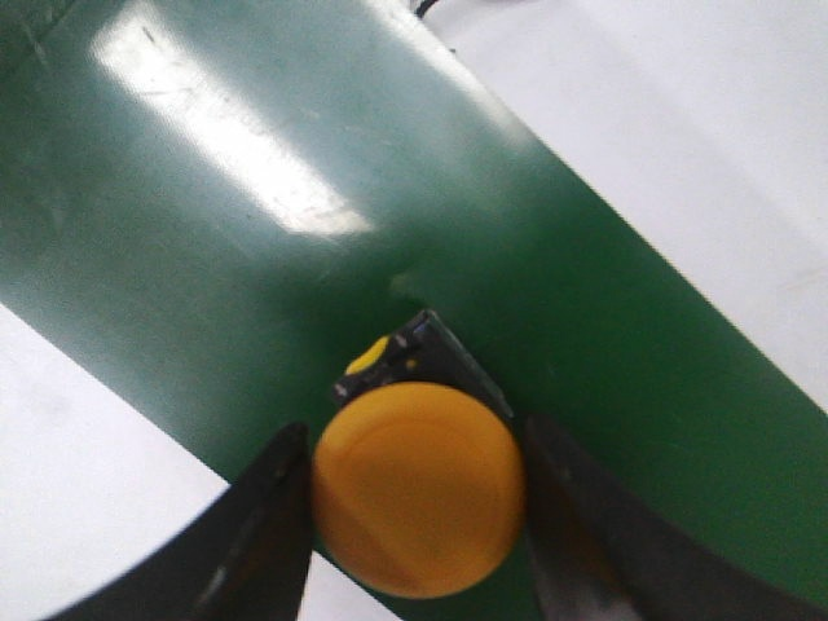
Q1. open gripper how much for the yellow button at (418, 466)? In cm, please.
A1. 2.9 centimetres

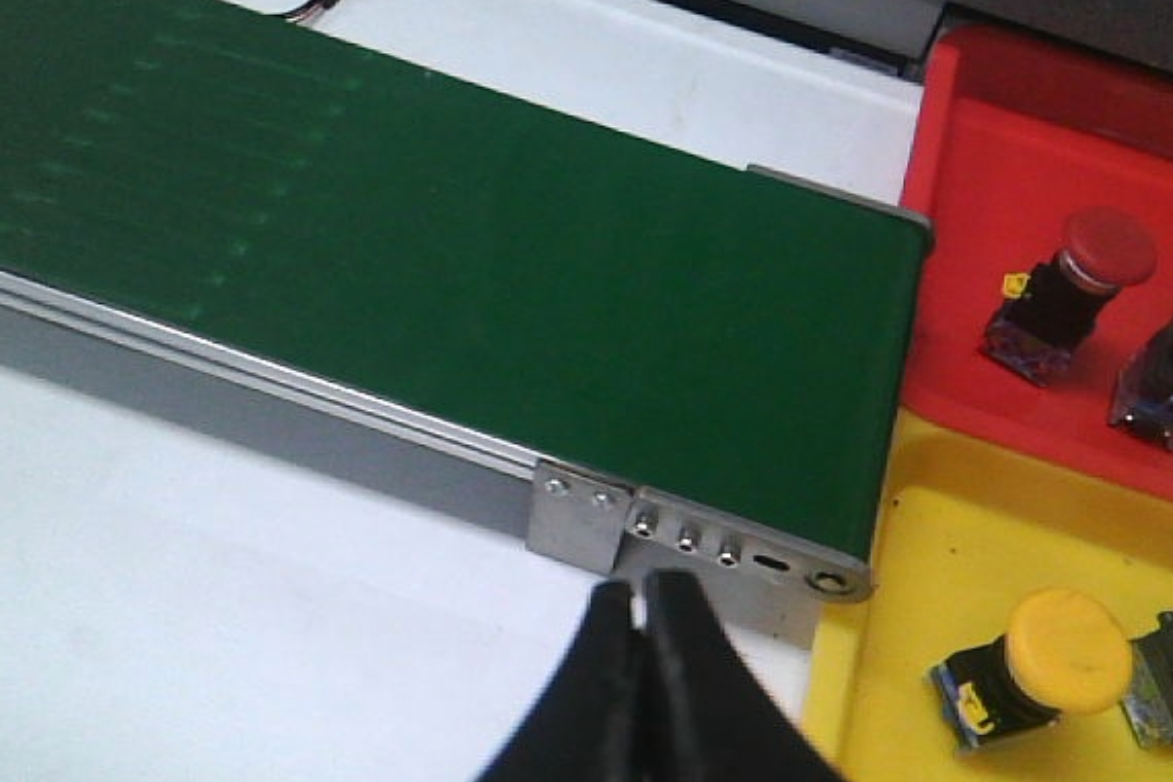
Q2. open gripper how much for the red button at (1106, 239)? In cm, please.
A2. 3.6 centimetres

